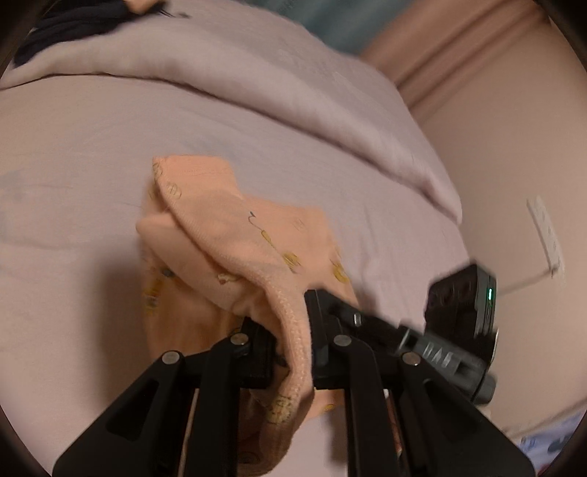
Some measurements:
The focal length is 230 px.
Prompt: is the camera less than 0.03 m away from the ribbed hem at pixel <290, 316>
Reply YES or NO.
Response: NO

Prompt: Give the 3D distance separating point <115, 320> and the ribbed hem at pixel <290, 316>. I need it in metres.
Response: ~0.141 m

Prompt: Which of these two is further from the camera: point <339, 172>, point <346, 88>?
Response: point <346, 88>

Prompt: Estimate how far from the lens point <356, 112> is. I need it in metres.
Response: ~0.397 m

